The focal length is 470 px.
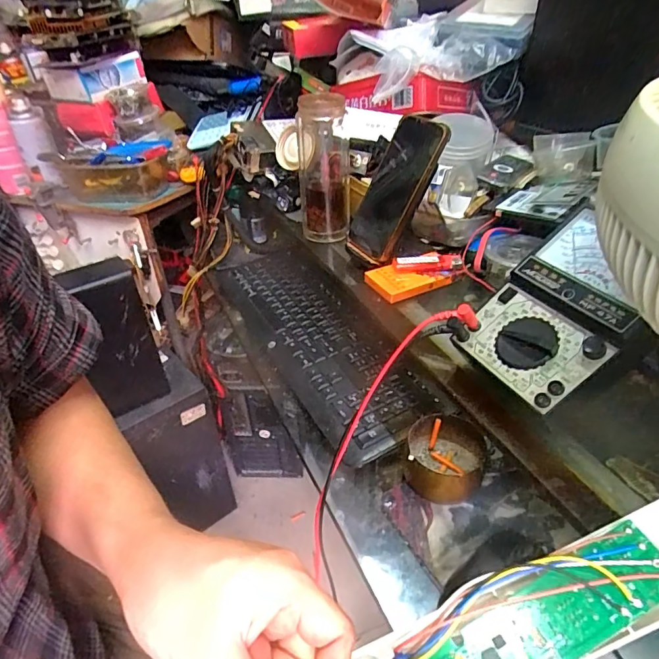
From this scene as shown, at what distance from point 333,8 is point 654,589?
0.890 m

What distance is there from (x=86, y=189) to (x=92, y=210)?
36 millimetres

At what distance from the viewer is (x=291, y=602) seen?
24.2cm

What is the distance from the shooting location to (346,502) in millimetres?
472

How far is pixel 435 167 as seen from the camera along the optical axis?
1.746 feet

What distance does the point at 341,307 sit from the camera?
69.5cm

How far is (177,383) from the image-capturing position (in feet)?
3.123

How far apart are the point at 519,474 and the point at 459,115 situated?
47.5cm

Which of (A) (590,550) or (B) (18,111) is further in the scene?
(B) (18,111)

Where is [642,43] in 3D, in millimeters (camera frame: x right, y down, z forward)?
(373, -342, 562)

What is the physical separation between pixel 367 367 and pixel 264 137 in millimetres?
447

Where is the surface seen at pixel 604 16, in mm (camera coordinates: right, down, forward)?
(300, -341, 513)

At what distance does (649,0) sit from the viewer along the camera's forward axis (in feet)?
1.611

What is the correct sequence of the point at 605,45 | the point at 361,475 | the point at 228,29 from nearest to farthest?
the point at 361,475
the point at 605,45
the point at 228,29

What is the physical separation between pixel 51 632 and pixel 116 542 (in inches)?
3.95

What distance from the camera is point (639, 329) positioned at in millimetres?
324

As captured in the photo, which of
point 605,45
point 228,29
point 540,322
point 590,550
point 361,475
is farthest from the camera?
point 228,29

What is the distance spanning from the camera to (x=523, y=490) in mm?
466

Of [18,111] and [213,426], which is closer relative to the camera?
[18,111]

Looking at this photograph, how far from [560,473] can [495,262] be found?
25.5cm

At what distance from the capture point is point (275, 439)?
119.2cm

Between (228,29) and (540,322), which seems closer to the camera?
(540,322)

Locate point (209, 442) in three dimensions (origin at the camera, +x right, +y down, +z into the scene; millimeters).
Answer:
(-262, 248, 1028)
